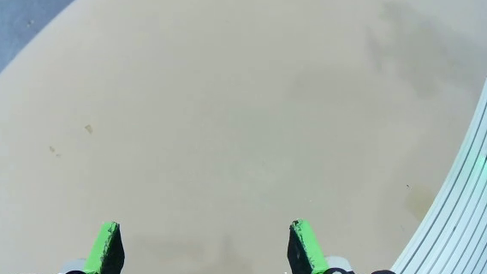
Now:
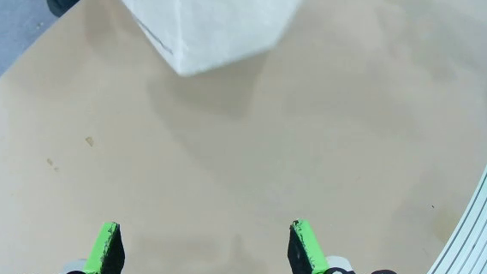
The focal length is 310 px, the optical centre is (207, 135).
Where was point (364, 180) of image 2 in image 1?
[340, 160]
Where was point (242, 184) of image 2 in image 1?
[228, 165]
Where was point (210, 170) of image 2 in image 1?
[199, 153]
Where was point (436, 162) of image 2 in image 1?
[410, 144]
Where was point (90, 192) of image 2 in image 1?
[89, 175]
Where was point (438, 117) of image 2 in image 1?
[412, 103]
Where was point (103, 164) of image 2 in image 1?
[101, 150]
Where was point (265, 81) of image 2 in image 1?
[248, 72]
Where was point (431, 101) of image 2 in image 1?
[405, 88]
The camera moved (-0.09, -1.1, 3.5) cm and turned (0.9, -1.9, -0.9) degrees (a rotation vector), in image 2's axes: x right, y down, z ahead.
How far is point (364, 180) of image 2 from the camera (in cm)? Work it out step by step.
In image 1: (340, 160)
Lens distortion: too large to triangulate
Estimated depth ≈ 31.9 cm
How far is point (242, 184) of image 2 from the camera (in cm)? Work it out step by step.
In image 1: (228, 165)
Lens distortion: small
With the camera's turn undone = (228, 165) rotated by (-0.9, 1.9, 0.9) degrees = (238, 170)
Parallax in y = 170 - 184 = -14 px
Pixels from centre = 170 - 135 = 35 px
Depth = (focal length * move down - pixels from centre * move ahead) / parallax = (310 * (-1.1) - 35 * 3.5) / (-14) = (-341 - 122.5) / (-14) = -463.5 / (-14) = 33.1 cm
